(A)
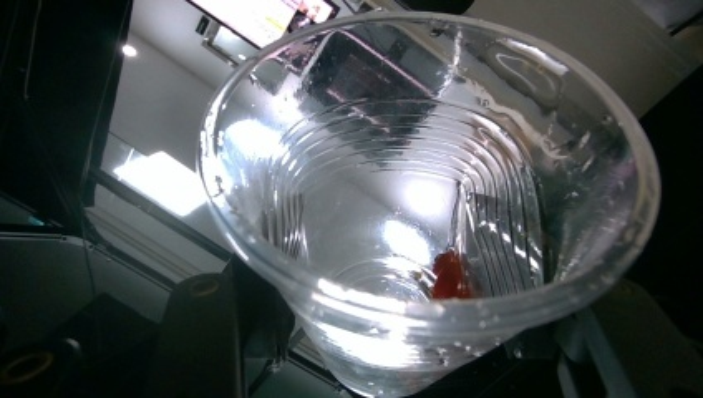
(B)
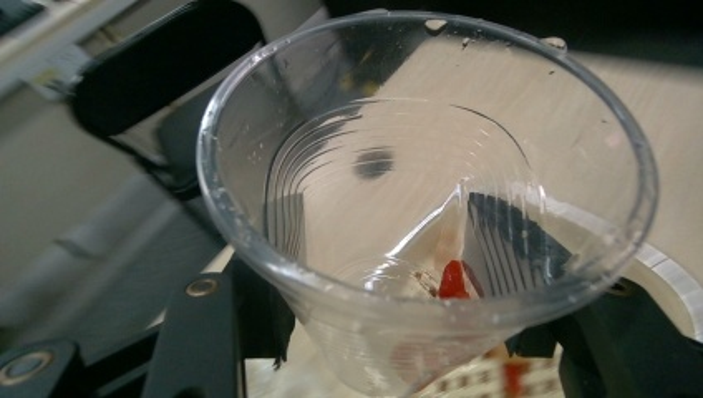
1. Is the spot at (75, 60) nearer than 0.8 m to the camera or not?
no
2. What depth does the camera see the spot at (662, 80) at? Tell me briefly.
Estimated at 0.41 m.
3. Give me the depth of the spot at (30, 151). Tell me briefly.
I'd estimate 1.13 m.
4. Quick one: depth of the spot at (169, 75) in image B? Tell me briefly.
Looks like 0.76 m.
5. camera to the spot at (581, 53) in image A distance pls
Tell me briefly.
About 1.30 m from the camera.
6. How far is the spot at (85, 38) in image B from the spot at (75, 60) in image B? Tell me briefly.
Best guess: 0.07 m.
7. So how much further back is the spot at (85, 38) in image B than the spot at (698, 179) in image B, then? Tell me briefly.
0.76 m behind.
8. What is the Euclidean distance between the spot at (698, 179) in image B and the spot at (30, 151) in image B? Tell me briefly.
About 1.56 m, straight-line.
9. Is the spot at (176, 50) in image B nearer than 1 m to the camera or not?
yes
